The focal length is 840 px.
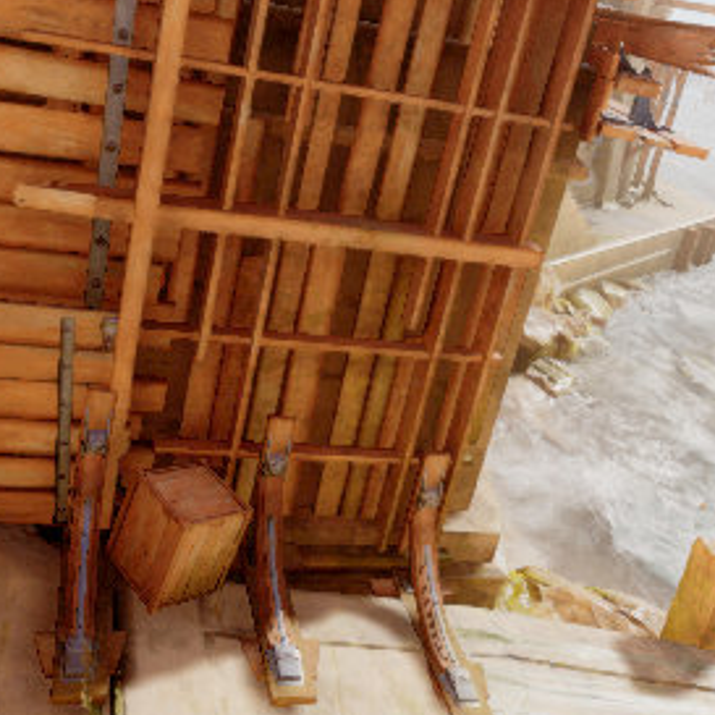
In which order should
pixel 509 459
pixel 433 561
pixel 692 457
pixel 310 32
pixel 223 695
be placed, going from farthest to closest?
1. pixel 692 457
2. pixel 509 459
3. pixel 433 561
4. pixel 223 695
5. pixel 310 32

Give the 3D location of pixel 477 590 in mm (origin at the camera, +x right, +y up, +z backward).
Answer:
(936, -1805, -7206)

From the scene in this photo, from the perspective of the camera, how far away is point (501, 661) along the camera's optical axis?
6.52 metres

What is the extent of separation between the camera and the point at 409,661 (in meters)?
6.11

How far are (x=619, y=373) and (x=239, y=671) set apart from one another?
15.0 m

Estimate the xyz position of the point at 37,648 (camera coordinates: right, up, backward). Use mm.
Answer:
(-1809, -1588, -4884)

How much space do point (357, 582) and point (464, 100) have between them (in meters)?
3.73

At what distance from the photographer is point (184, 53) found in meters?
4.75

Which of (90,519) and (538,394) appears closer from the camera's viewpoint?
(90,519)

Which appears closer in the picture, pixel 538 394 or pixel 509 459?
pixel 509 459

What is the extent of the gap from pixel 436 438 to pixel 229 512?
1.91 meters

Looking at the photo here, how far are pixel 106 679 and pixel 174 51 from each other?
346 cm

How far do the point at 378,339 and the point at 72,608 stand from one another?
270 cm

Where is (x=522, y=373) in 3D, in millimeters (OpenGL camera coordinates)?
(3168, -179, -16915)

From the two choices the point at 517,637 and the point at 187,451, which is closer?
the point at 187,451

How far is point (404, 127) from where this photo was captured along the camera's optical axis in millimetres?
5416

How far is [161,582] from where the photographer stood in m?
5.29

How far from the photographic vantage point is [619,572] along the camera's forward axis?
490 inches

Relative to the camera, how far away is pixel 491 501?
7501 mm

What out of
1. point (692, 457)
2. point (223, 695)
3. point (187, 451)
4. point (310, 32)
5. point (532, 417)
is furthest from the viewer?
point (692, 457)

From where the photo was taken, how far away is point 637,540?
13921 mm

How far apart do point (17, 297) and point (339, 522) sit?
2999 millimetres

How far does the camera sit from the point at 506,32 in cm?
523
